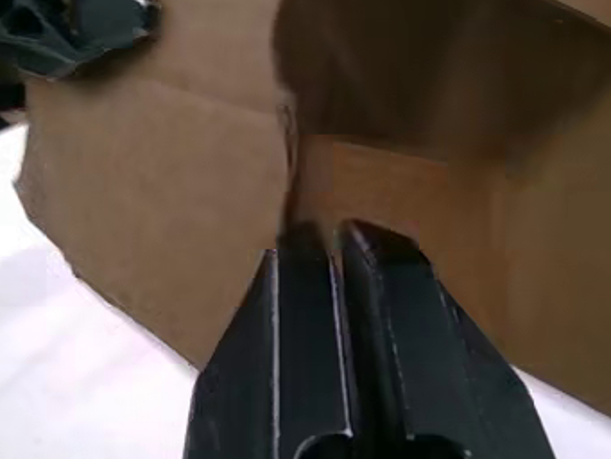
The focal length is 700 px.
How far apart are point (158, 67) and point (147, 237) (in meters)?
0.031

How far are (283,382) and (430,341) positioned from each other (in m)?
0.015

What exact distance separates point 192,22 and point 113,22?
0.019m

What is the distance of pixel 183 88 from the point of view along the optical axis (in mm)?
116

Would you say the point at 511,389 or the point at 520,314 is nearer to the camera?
the point at 511,389

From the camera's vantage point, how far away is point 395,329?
2.78 inches

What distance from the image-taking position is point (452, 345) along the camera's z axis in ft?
0.230

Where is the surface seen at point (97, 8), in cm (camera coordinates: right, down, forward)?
(-3.8, -4.0, 12.6)

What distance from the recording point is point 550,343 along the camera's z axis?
0.372ft

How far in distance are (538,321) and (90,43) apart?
3.69 inches

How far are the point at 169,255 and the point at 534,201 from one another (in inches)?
2.45

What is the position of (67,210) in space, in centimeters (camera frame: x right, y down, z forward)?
(-5.2, -0.4, 15.0)

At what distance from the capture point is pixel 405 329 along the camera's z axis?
7.1 centimetres

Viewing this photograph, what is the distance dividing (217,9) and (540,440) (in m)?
0.079

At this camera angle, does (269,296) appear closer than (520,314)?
Yes

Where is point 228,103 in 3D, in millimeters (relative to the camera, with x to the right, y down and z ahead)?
(-12, -19, 108)

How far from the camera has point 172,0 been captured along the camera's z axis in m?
0.118

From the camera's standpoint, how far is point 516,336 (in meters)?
0.118

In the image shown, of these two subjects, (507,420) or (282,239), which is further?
(282,239)

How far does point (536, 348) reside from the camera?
11.6 centimetres

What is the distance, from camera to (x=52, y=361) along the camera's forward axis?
33.0cm
